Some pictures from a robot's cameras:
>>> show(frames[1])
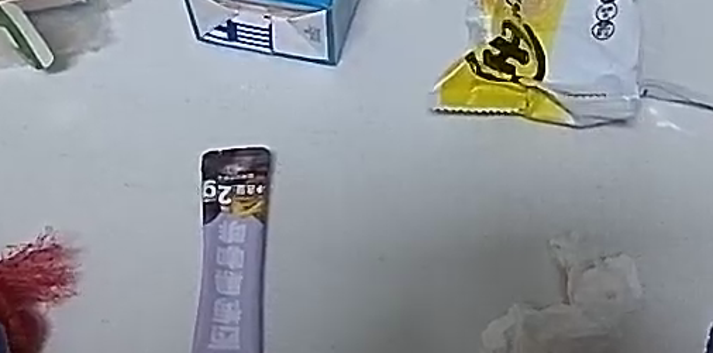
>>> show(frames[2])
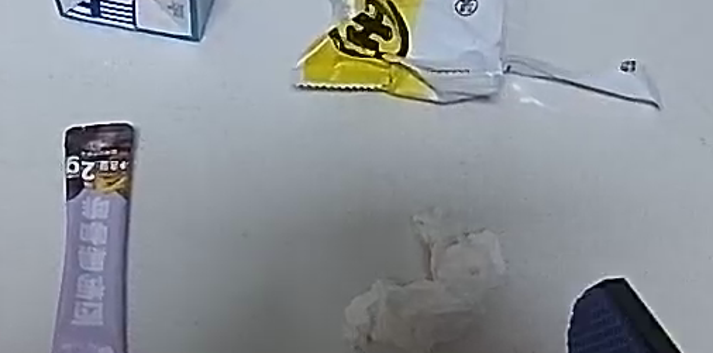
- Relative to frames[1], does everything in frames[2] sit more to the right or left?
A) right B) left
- B) left
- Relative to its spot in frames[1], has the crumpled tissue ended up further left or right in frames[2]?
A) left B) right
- A) left
